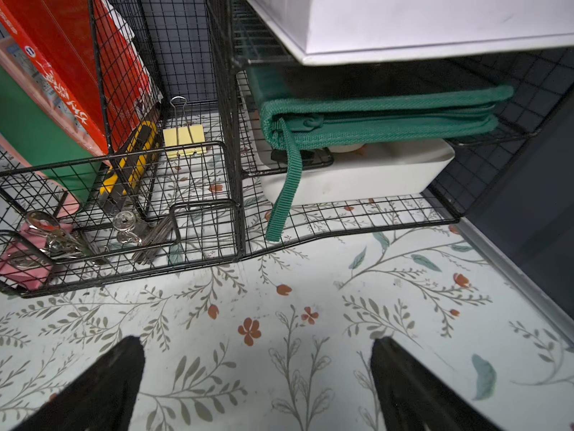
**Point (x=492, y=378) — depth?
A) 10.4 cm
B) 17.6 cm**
B) 17.6 cm

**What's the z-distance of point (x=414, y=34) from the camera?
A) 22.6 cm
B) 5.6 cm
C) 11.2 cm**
C) 11.2 cm

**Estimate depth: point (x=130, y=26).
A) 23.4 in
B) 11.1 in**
B) 11.1 in

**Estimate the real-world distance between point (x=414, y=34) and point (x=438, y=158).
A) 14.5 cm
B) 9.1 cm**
A) 14.5 cm

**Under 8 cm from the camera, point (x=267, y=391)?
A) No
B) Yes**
A) No

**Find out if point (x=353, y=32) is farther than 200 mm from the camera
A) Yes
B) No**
B) No

